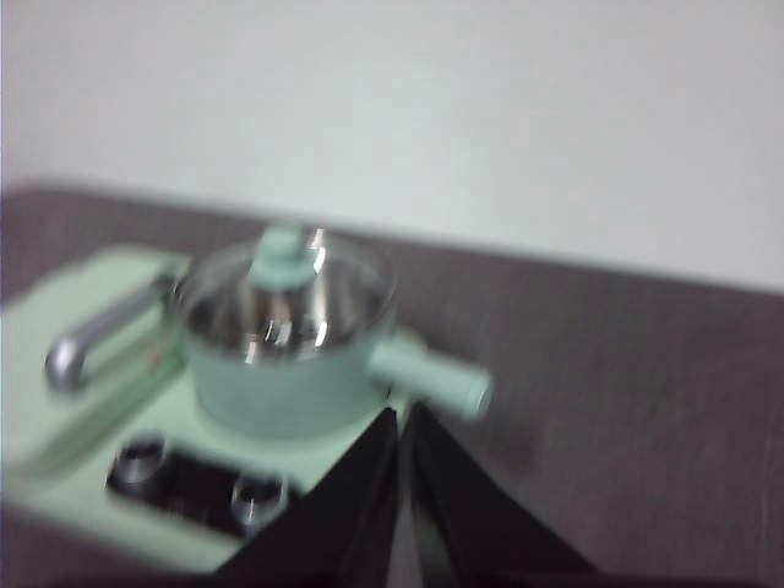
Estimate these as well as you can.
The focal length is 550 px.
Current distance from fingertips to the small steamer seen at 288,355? Estimated at 0.231 m.
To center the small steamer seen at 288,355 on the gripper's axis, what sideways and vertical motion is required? Go 0.071 m left and 0.089 m down.
